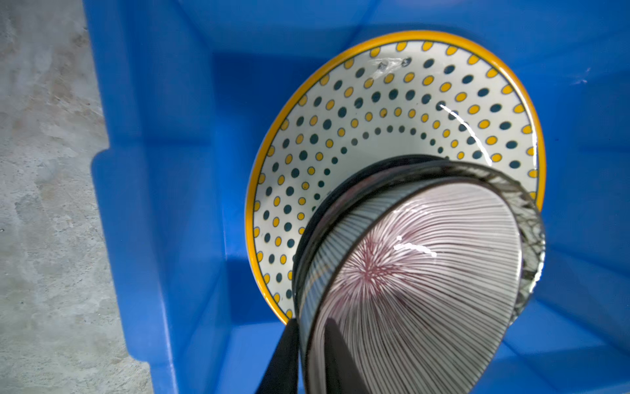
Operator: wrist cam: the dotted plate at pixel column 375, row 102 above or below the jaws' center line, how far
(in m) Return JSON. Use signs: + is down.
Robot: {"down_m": -0.078}
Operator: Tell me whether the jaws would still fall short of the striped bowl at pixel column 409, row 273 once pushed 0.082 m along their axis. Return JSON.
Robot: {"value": false}
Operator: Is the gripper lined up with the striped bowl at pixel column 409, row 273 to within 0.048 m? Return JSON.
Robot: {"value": false}
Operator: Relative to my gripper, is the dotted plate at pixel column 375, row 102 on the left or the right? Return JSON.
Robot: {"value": "right"}
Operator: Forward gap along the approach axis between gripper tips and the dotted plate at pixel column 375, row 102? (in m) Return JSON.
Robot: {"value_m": 0.095}
